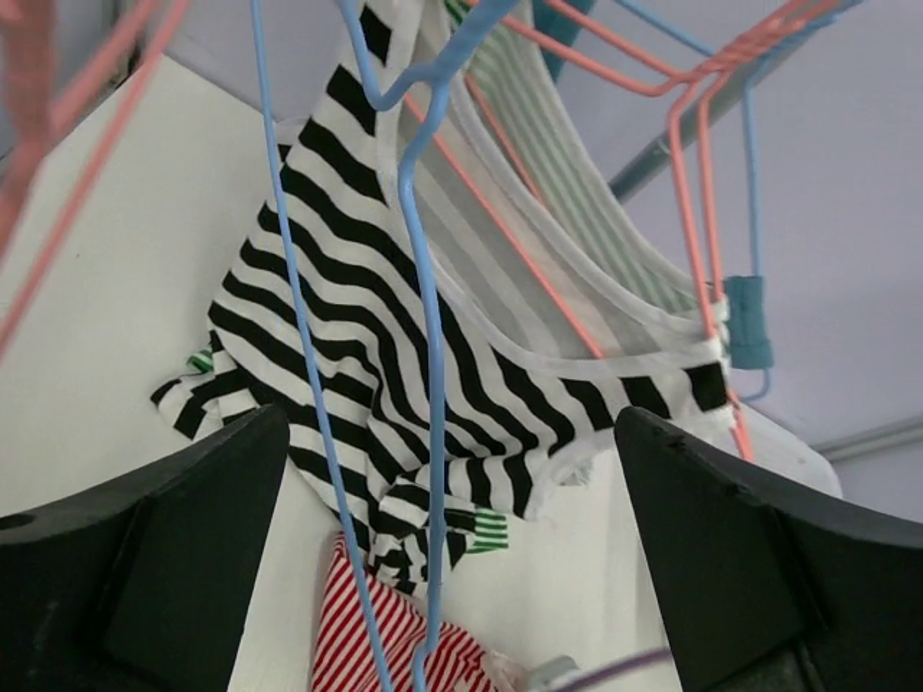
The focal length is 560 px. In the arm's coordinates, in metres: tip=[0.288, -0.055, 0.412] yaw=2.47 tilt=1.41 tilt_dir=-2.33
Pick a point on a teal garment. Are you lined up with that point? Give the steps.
Teal garment: pixel (550, 22)
Where the gripper would land if it went straight down: (213, 588)
Gap right in the picture ~ 0.073 m
Gap up in the picture ~ 0.291 m
Picture right, in the arm's axes = (cos(yaw), sin(yaw)) = (cos(2.47), sin(2.47)) = (-0.783, 0.622)
Picture up, in the arm's axes = (-sin(yaw), cos(yaw)) = (-0.622, -0.783)
Move = gap right * picture right + gap up * picture up = 0.073 * (-0.783, 0.622) + 0.291 * (-0.622, -0.783) = (-0.238, -0.182) m
Target = tip + move = (0.288, -0.055) + (-0.238, -0.182) = (0.050, -0.237) m
Distance to move = sqrt((-0.238)**2 + (-0.182)**2) = 0.300 m
Lined up (within 0.02 m)? 0.300 >= 0.02, so no
